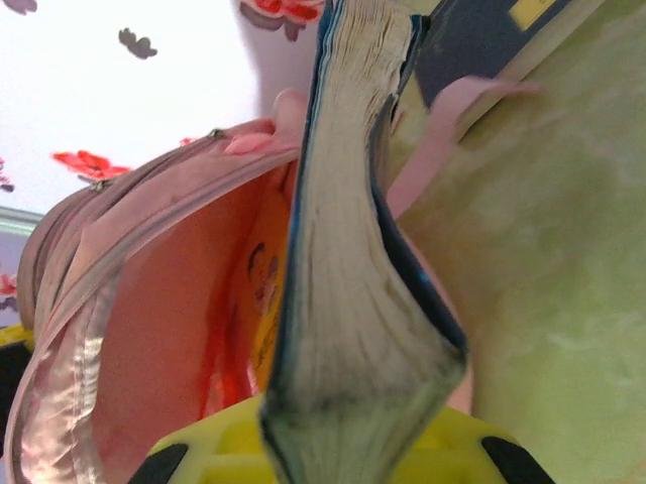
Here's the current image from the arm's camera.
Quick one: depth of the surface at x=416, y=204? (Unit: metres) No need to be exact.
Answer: 0.32 metres.
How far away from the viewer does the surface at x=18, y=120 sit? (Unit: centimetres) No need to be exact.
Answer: 54 centimetres.
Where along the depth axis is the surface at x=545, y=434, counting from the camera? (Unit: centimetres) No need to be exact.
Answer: 20 centimetres.
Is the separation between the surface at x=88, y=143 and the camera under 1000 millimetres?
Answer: Yes.
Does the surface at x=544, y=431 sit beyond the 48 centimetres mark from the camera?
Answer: No.
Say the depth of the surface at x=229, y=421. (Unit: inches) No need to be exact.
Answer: 3 inches.
